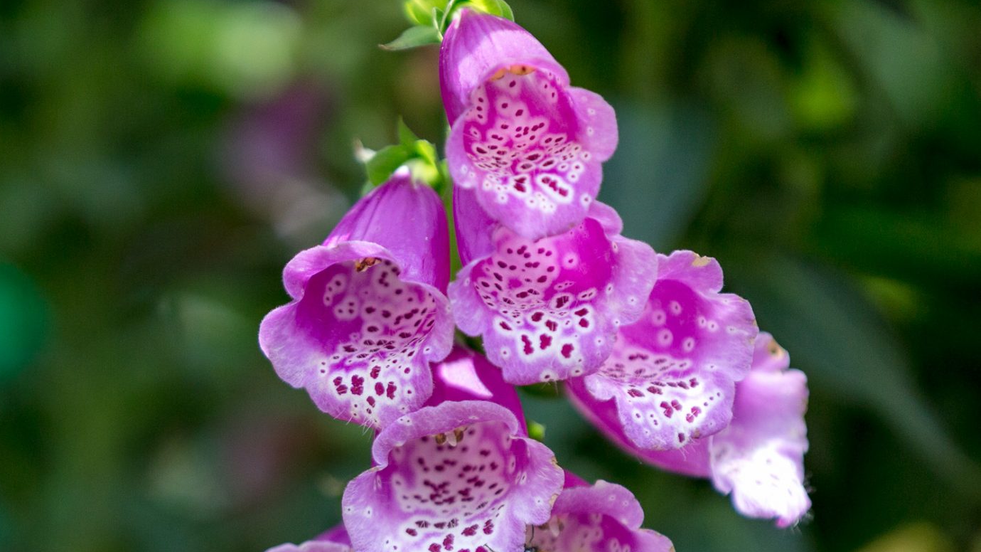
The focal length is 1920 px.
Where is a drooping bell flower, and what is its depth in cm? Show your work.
Location: (370, 307)
Edges: (329, 412), (415, 180)
Apparent span = √((415 - 329)² + (412 - 180)²) = 247 px
Actual span ≈ 4.0 cm
Distance = focal length · actual span / apparent span = 1920 · 4.0 / 247 = 31.1 cm
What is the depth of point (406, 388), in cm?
29.9
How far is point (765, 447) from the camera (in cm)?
32.3
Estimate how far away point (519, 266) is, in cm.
31.0
